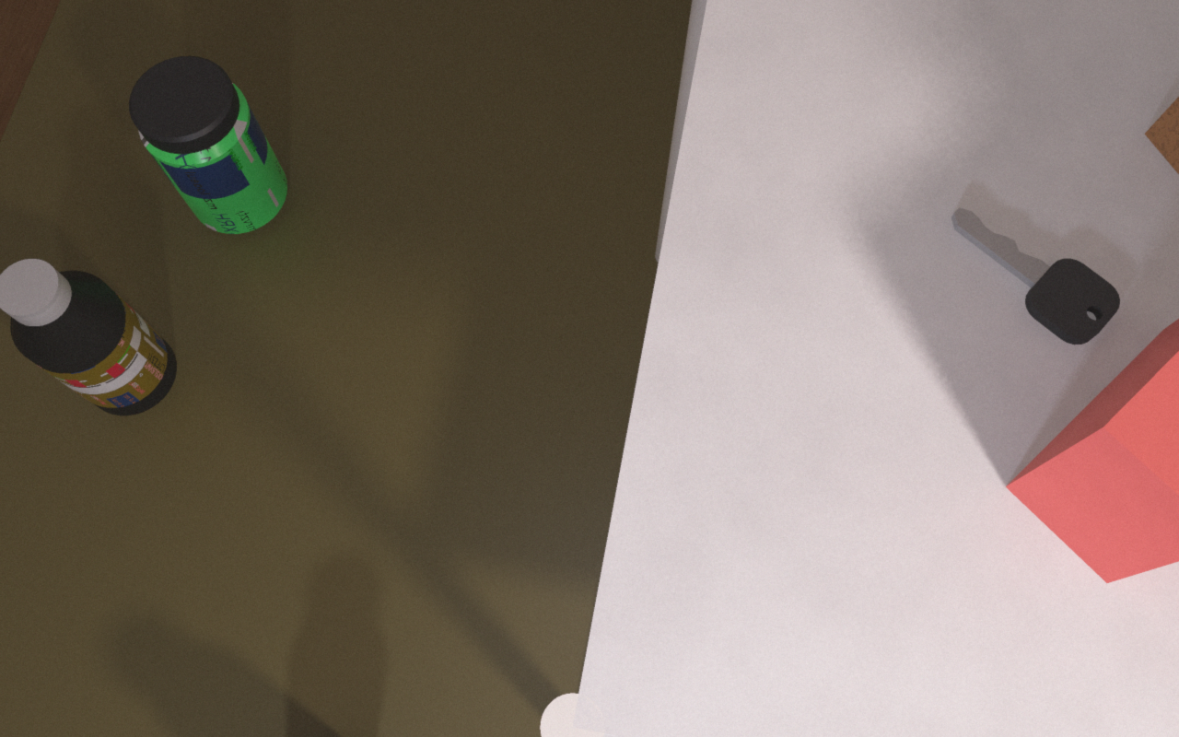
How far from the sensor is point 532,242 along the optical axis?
2.032 feet

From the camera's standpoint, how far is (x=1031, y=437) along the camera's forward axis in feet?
0.810

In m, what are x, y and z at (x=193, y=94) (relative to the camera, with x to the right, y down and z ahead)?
(-0.211, -0.146, 0.533)

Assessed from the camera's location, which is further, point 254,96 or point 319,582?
point 254,96

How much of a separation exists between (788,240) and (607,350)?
1.090ft

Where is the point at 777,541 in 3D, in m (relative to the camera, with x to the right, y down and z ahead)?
(0.045, 0.041, 0.237)

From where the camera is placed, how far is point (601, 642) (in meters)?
0.229

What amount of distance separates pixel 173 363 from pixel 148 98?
151 millimetres

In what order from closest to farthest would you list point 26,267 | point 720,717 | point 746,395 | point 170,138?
1. point 720,717
2. point 746,395
3. point 26,267
4. point 170,138

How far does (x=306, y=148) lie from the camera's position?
0.642m

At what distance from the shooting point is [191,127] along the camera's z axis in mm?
526

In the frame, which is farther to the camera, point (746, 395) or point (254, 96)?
point (254, 96)

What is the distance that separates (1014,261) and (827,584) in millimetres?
100

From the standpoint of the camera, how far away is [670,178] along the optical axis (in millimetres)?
524

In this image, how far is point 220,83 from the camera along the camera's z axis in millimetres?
536

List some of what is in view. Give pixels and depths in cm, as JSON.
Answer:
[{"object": "jar", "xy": [208, 144], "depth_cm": 53.4}]

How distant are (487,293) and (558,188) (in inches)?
3.33

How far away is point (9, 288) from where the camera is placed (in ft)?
1.564
